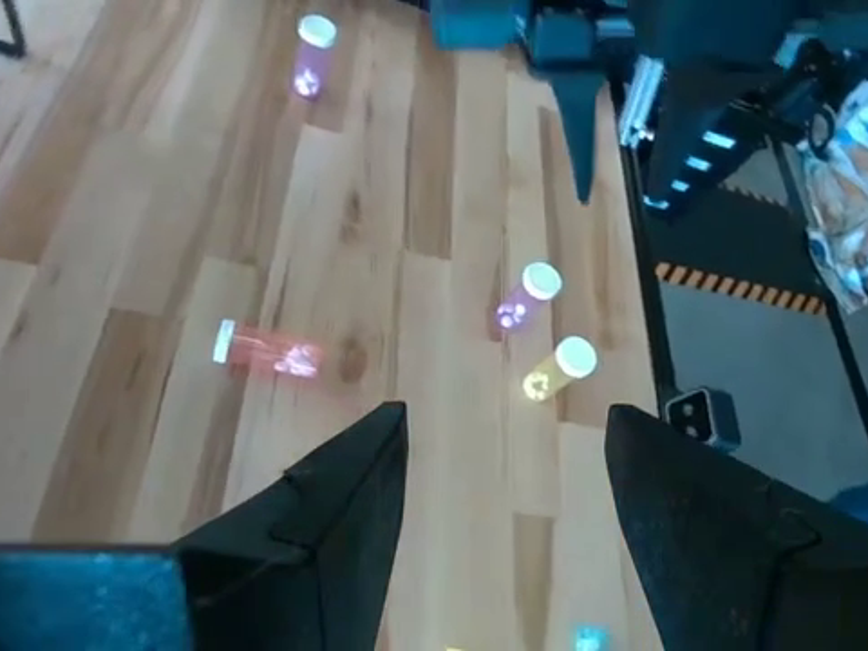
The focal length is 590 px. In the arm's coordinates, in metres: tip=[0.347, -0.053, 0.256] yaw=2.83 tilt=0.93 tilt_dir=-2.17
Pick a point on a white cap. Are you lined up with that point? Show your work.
White cap: pixel (575, 353)
Where the gripper would land, going straight down: (314, 590)
Gap right in the image ≈ 0.145 m
Gap up in the image ≈ 0.146 m
Image right, in the arm's axes = (cos(yaw), sin(yaw)) = (cos(2.83), sin(2.83)) = (-0.952, 0.307)
Image up, in the arm's axes = (-sin(yaw), cos(yaw)) = (-0.307, -0.952)
Move = gap right · image right + gap up · image up = 0.145 · (-0.952, 0.307) + 0.146 · (-0.307, -0.952) = (-0.183, -0.094) m
Goal = tip + move = (0.347, -0.053) + (-0.183, -0.094) = (0.164, -0.147) m
Length of the move = √((-0.183)² + (-0.094)²) = 0.206 m
Lined up (within 0.02 m)? 0.206 ≥ 0.02, so no
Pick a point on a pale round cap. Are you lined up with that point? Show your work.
Pale round cap: pixel (319, 29)
Where the gripper would land, going straight down: (314, 590)
Gap right in the image ≈ -0.057 m
Gap up in the image ≈ 0.381 m
Image right, in the arm's axes = (cos(yaw), sin(yaw)) = (cos(2.83), sin(2.83)) = (-0.952, 0.307)
Image up, in the arm's axes = (-sin(yaw), cos(yaw)) = (-0.307, -0.952)
Move = gap right · image right + gap up · image up = -0.057 · (-0.952, 0.307) + 0.381 · (-0.307, -0.952) = (-0.063, -0.380) m
Goal = tip + move = (0.347, -0.053) + (-0.063, -0.380) = (0.284, -0.433) m
Length of the move = √((-0.063)² + (-0.380)²) = 0.385 m
Lined up (within 0.02 m)? 0.385 ≥ 0.02, so no
